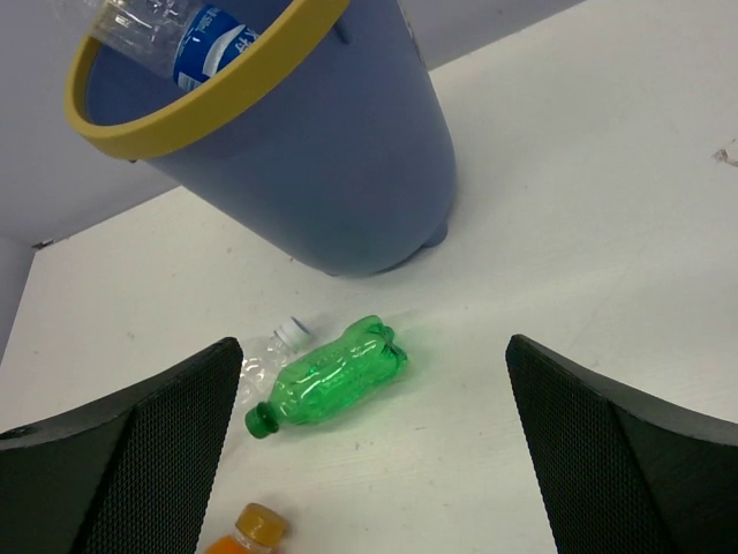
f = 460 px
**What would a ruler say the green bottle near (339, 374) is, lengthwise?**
about 158 millimetres

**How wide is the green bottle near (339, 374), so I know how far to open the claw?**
about 58 millimetres

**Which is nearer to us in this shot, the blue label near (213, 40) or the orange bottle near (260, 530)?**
the blue label

